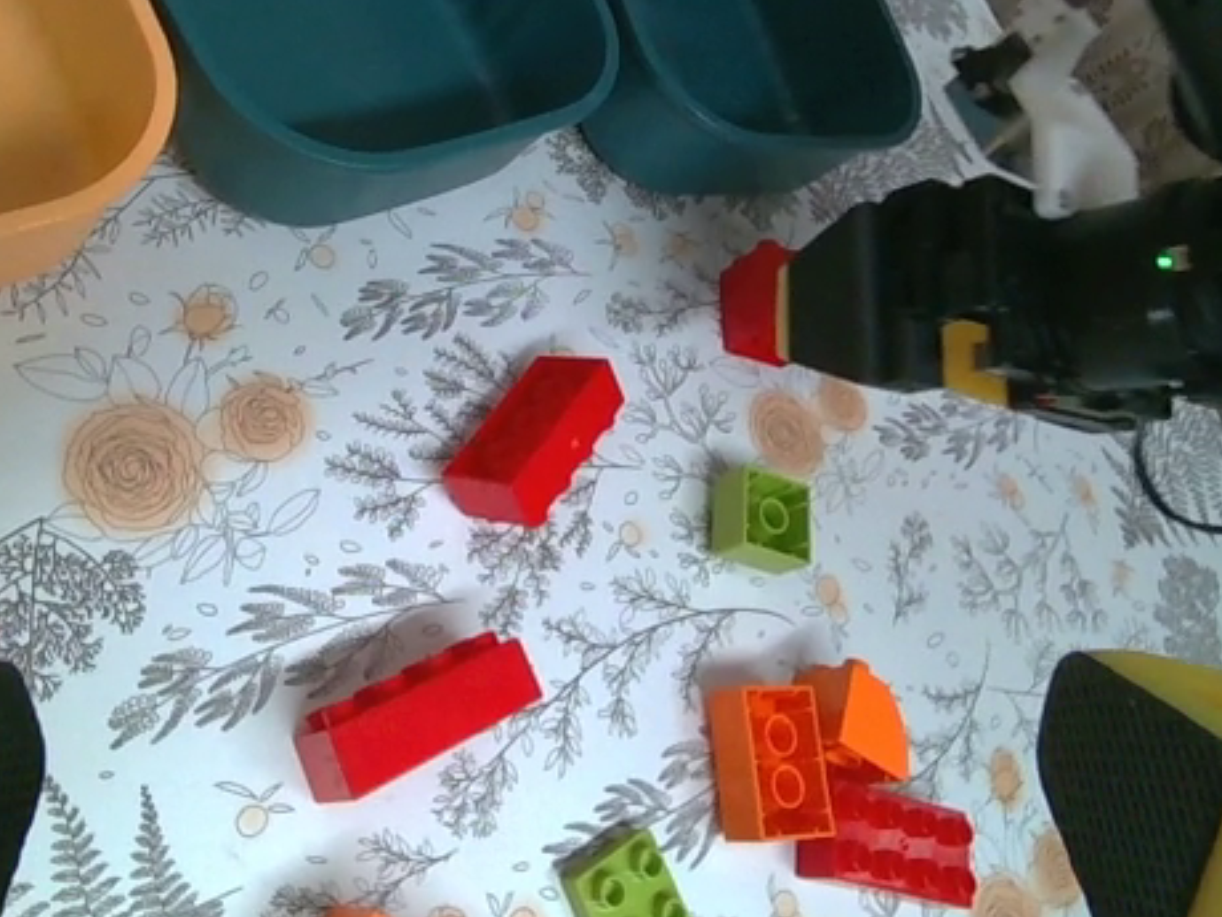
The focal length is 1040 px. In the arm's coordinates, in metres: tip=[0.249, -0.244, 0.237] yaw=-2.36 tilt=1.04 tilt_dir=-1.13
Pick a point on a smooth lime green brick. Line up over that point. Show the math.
Smooth lime green brick: pixel (758, 509)
Spot straight below the gripper: (115, 829)
Gap right in the picture ≈ 0.205 m
Gap up in the picture ≈ 0.109 m
Picture right, in the arm's axes = (cos(yaw), sin(yaw)) = (cos(-2.36), sin(-2.36)) = (-0.710, -0.704)
Picture up, in the arm's axes = (-sin(yaw), cos(yaw)) = (0.704, -0.710)
Move = gap right * picture right + gap up * picture up = 0.205 * (-0.710, -0.704) + 0.109 * (0.704, -0.710) = (-0.069, -0.222) m
Target = tip + move = (0.249, -0.244) + (-0.069, -0.222) = (0.180, -0.466) m
Length of the move = sqrt((-0.069)^2 + (-0.222)^2) = 0.232 m
Lined up to begin with (within 0.02 m)? 0.232 >= 0.02, so no
